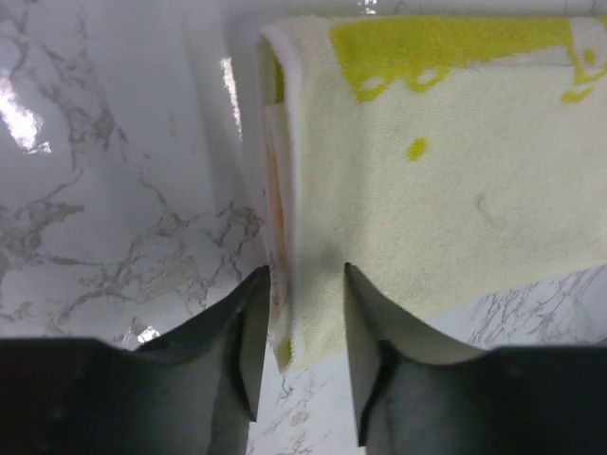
| left/right shift for the cream-yellow towel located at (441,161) | 0.055m to the right |
| TCP advance needed to reach the cream-yellow towel | 0.034m |
